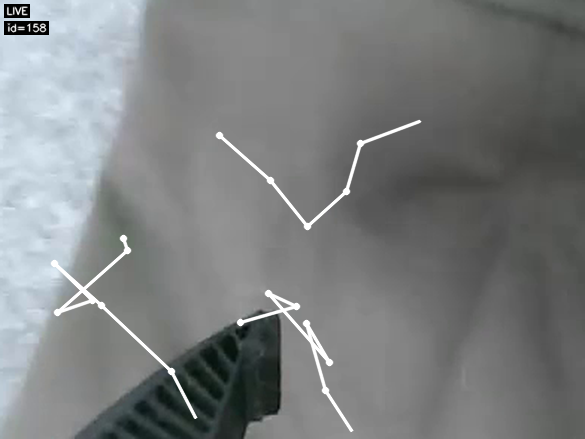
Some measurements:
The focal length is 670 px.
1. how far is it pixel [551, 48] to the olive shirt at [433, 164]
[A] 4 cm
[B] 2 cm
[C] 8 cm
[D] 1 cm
A
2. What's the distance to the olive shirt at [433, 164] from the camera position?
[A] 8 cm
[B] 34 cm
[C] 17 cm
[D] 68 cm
C
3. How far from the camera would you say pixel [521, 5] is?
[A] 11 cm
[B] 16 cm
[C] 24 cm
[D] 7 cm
B
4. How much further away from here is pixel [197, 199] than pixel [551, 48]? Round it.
3 cm
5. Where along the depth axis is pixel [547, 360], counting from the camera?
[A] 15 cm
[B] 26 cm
A
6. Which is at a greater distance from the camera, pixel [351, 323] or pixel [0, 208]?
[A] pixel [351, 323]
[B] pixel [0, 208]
B
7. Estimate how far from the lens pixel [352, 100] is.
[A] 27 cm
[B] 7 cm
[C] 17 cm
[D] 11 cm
C
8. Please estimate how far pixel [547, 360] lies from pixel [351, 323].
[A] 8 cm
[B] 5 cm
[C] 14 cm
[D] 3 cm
B
